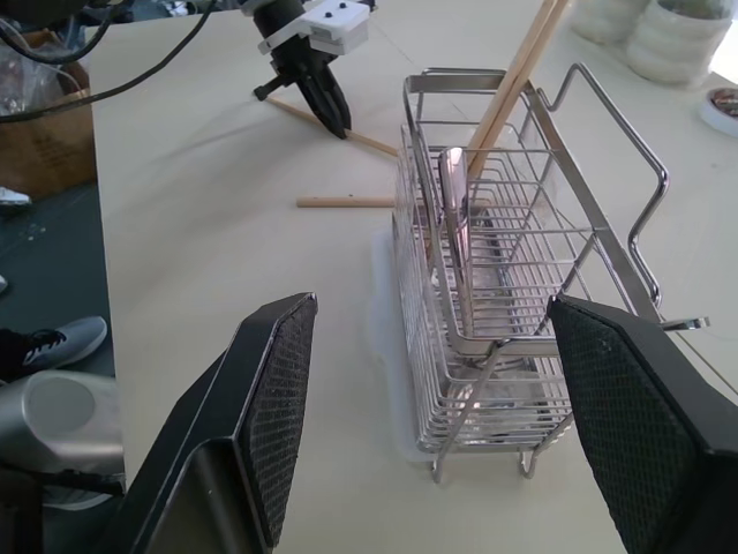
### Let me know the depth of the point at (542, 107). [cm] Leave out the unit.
26.5

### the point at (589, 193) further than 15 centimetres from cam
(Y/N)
Y.

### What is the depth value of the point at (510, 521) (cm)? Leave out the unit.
25.2

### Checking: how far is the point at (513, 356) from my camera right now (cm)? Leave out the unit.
17.2

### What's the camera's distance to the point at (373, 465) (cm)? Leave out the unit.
26.9

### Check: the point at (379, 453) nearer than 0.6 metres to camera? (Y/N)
Y.

